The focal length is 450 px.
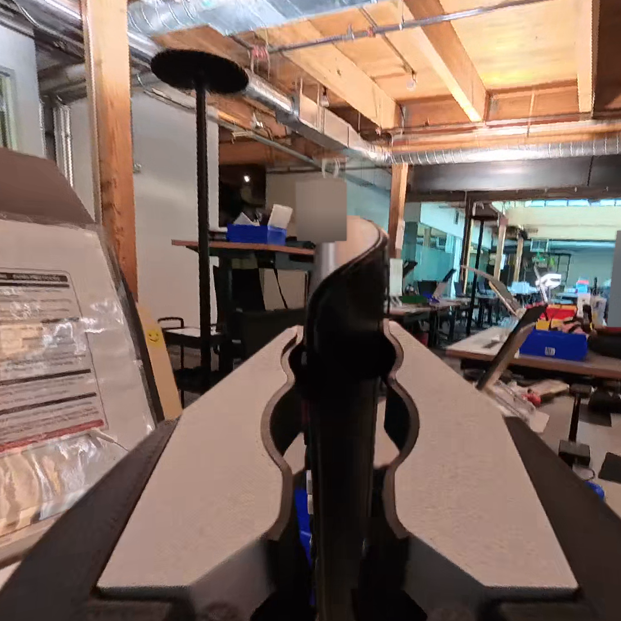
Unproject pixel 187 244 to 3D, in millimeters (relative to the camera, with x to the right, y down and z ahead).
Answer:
(-734, -370, 2948)

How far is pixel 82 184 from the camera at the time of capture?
4751mm

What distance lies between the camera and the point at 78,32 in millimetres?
3230

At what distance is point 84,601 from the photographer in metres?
0.060

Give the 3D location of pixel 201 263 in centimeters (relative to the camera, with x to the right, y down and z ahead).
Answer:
(-49.9, -19.4, 224.0)

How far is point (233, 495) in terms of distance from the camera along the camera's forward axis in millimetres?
75

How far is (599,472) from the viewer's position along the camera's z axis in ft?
3.200

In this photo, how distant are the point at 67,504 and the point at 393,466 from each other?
473 mm

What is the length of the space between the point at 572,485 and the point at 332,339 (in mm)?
65

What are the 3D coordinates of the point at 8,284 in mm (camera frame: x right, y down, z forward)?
(-291, -19, 477)

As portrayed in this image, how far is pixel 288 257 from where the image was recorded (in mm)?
2899

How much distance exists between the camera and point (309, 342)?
0.394 feet

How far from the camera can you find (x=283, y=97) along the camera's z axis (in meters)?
5.003

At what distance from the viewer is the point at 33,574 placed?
0.212 ft
